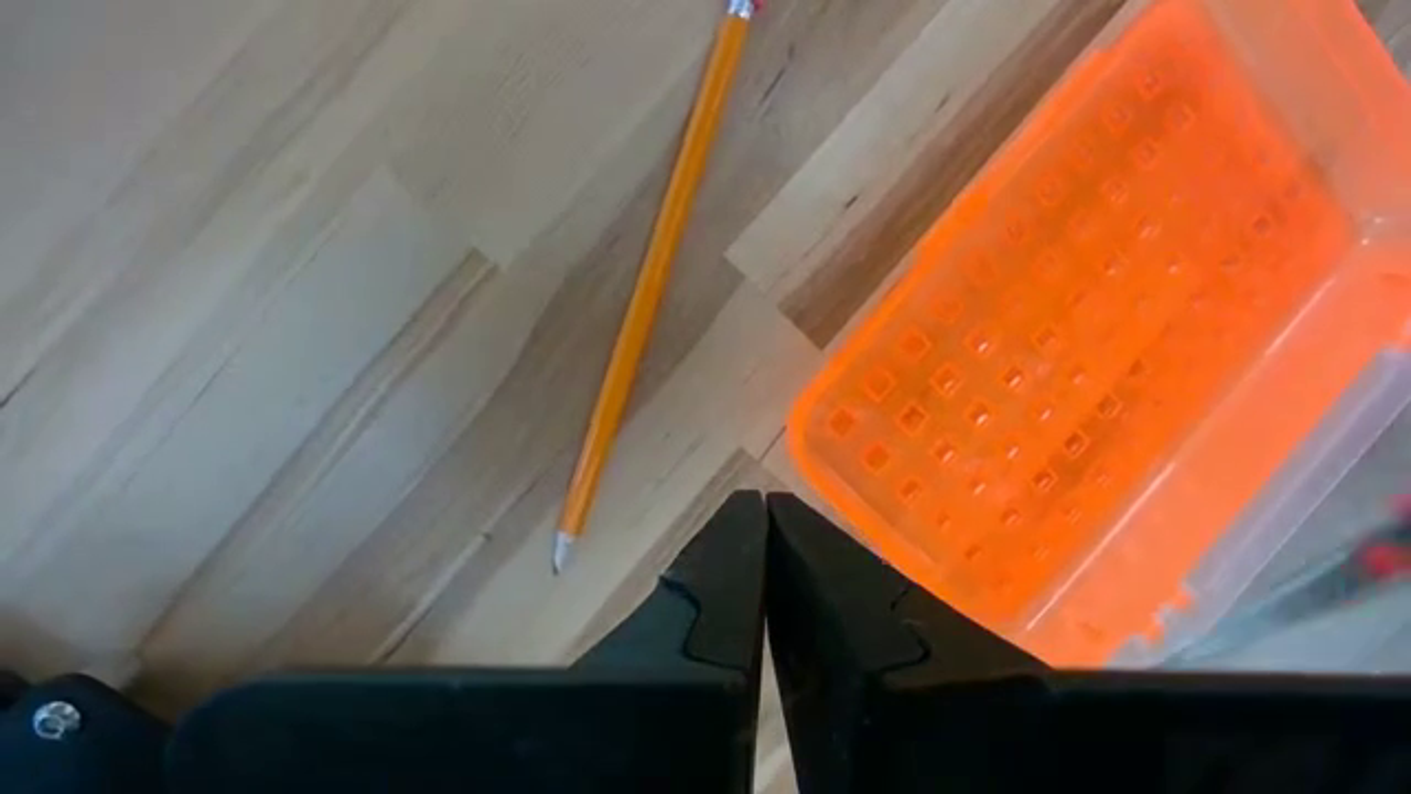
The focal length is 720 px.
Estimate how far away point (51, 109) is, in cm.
17.9
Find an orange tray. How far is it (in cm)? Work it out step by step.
Pixel: (1149, 301)
Endpoints: (981, 173), (1311, 430)
Size in the image = sqrt((1311 - 981)^2 + (430 - 173)^2) = 418 px
Physical size: about 13.7 cm
Distance = focal length * physical size / size in the image = 720 * 13.7 / 418 = 23.6 cm
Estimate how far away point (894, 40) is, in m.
0.218
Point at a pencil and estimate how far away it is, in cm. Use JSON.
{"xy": [713, 95], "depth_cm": 20.9}
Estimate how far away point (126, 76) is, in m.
0.181
